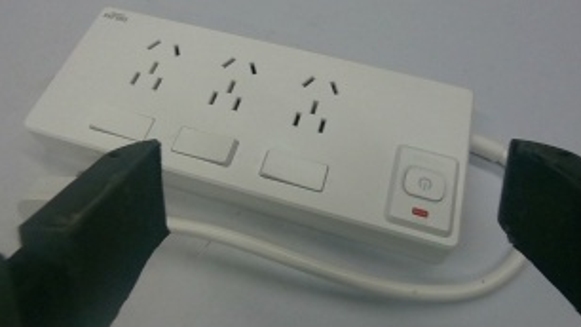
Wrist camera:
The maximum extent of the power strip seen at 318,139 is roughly 0.210 metres.
